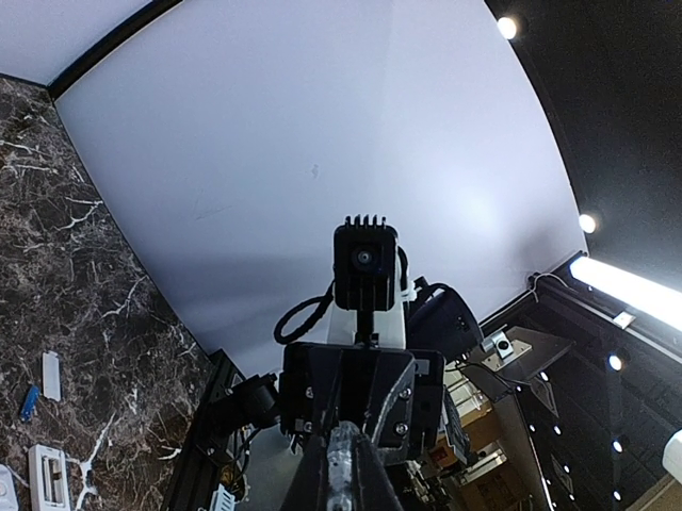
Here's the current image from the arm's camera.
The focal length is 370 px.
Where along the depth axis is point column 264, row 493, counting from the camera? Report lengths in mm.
Around 576 millimeters.
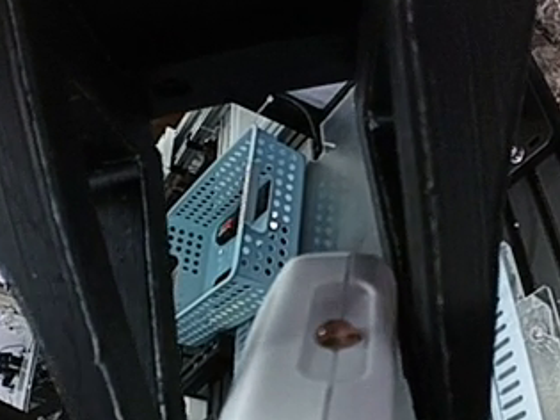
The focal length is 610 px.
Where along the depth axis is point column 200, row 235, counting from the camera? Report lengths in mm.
Around 913 millimeters.
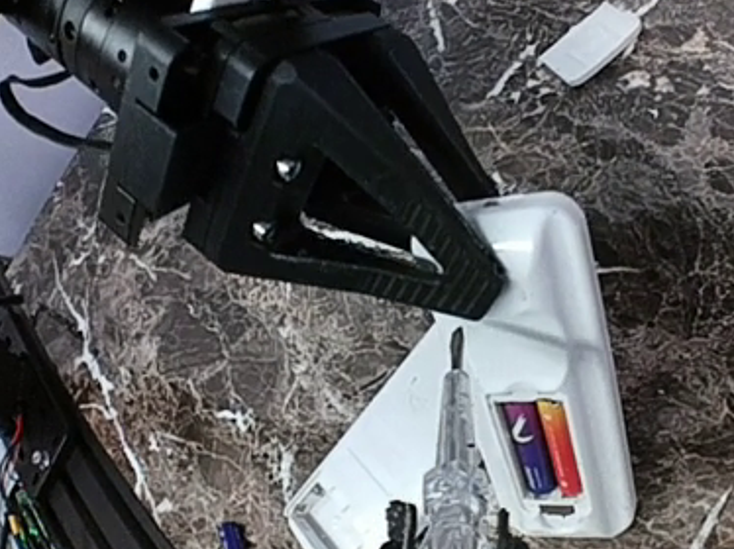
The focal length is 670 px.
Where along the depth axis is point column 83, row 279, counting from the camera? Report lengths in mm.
Around 505 millimeters.
